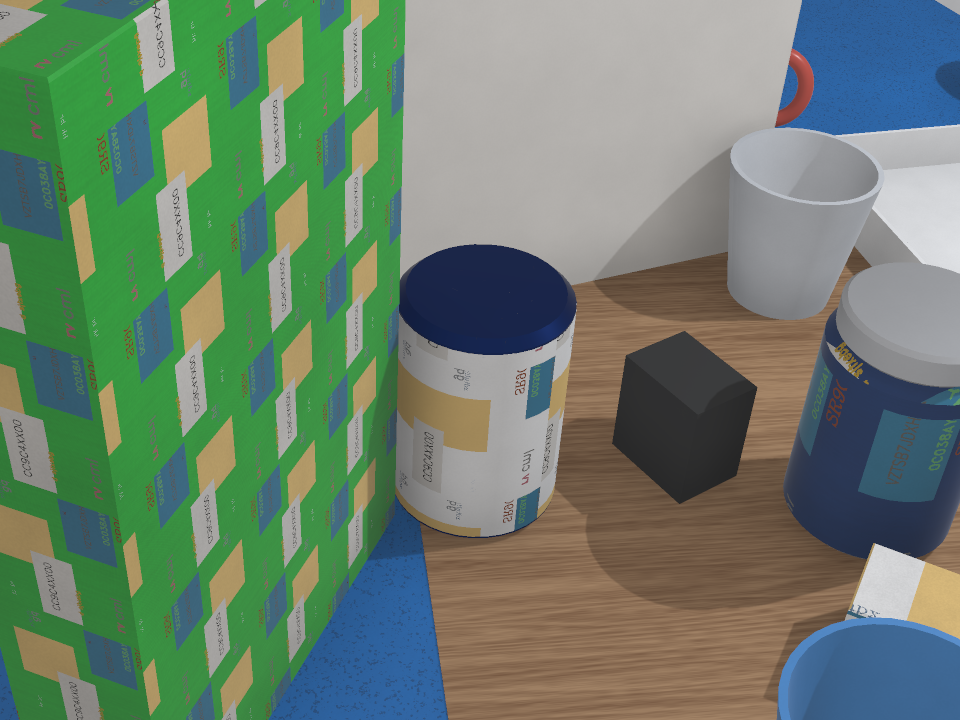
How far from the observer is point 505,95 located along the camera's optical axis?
0.64m

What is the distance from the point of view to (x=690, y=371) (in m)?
0.59

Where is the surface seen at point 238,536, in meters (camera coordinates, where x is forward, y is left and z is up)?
(0.427, 0.078, -0.057)

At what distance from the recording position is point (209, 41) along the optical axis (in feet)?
1.07

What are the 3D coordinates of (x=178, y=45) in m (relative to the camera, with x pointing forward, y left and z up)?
(0.313, 0.071, 0.074)

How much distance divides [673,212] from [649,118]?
0.220ft

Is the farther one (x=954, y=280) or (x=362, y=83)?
(x=954, y=280)

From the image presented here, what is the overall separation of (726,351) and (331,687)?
0.958 feet

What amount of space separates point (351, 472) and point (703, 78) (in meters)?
0.30

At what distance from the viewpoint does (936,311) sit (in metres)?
0.54

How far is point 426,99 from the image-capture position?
0.63 metres

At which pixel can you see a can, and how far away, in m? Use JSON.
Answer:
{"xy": [481, 388], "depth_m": 0.524}

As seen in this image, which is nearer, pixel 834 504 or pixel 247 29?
pixel 247 29

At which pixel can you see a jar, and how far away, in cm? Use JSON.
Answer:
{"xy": [883, 416], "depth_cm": 53.1}

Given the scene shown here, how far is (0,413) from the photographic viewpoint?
339 mm

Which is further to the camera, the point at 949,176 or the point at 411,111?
the point at 949,176

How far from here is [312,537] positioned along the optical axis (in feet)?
1.62

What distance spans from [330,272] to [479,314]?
9.8cm

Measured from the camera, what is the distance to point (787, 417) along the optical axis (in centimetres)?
65.8
